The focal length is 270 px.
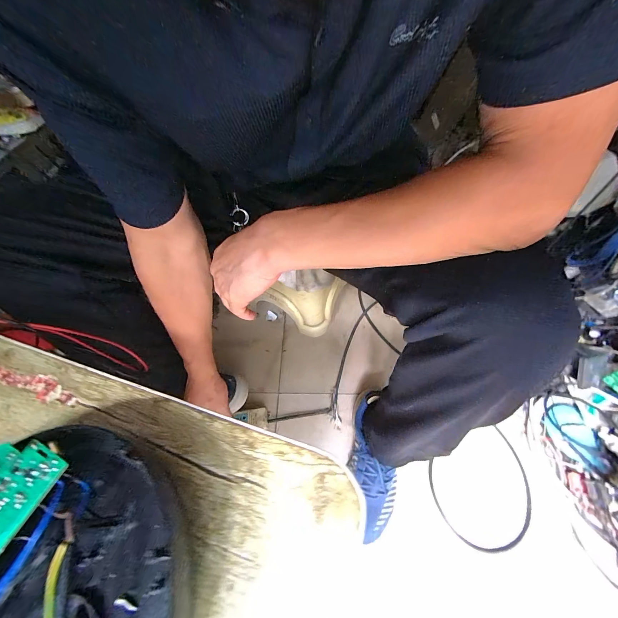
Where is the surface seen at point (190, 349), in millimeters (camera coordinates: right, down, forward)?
(-193, 66, 443)

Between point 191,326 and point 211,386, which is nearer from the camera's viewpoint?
point 191,326

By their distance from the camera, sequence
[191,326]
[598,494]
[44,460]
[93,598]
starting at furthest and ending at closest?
[598,494] > [191,326] > [44,460] > [93,598]

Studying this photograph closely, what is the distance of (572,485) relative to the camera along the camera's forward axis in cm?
56.5

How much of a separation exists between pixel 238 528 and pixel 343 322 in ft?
2.05

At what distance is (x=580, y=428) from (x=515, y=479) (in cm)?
18.2

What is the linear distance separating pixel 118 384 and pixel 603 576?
2.903 ft

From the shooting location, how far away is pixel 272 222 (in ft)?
0.88

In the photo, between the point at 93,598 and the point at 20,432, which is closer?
the point at 93,598

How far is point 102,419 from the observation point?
243 millimetres

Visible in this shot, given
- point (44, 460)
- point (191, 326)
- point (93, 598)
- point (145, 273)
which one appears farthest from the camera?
point (191, 326)

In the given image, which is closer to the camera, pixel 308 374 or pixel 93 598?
pixel 93 598

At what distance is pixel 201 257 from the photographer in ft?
1.23

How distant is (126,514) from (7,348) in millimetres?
237

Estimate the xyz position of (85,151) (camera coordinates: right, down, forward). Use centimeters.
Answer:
(-20.5, -14.4, 24.8)

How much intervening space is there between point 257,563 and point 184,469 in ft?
0.28

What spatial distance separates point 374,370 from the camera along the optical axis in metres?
0.73

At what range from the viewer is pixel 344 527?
0.20 meters

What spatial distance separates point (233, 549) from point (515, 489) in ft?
2.20

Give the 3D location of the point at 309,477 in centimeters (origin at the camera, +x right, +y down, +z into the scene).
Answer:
(0.0, 13.2, 21.3)

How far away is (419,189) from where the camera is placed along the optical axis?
0.22 m

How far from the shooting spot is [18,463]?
186mm

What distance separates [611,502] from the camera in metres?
0.54
